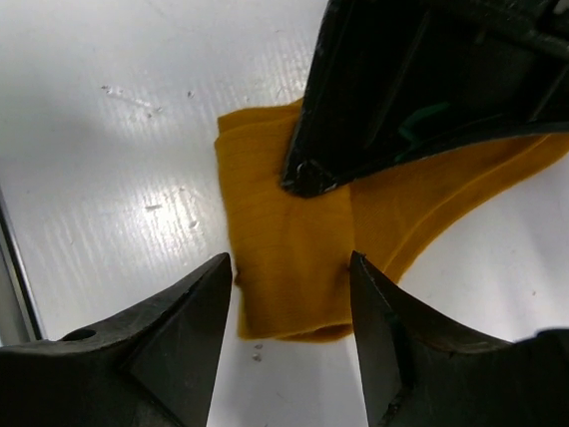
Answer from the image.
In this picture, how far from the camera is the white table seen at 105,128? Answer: 17.5 centimeters
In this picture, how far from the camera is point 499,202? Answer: 18.0 centimeters
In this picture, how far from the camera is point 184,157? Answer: 17.6 centimeters
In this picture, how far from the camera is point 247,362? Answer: 17.3 centimeters
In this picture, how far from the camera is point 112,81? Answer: 17.6 centimeters
